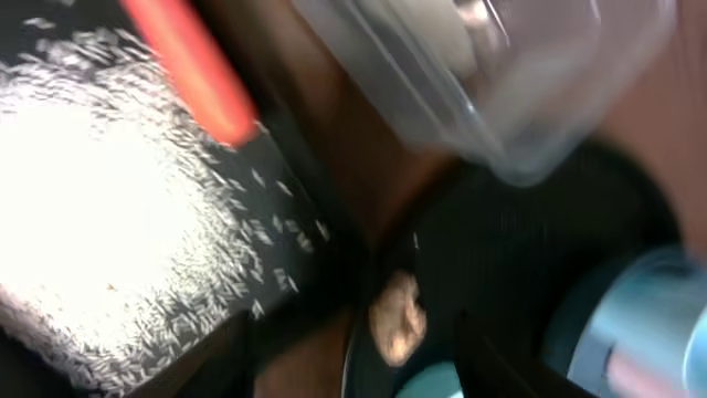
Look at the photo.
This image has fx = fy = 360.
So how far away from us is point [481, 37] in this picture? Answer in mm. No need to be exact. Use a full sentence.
The photo places point [481, 37] at a depth of 251 millimeters.
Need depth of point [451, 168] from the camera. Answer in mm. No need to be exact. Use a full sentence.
From the viewpoint of this photo, point [451, 168] is 262 millimeters away.
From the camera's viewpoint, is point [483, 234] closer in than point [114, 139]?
No
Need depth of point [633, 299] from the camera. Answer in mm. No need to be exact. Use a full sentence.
The estimated depth of point [633, 299] from the camera is 279 millimeters.
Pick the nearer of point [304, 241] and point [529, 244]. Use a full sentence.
Between point [304, 241] and point [529, 244], the one closer to the camera is point [304, 241].
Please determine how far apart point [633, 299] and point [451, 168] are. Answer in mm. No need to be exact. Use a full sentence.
The direct distance between point [633, 299] and point [451, 168] works out to 181 millimeters.
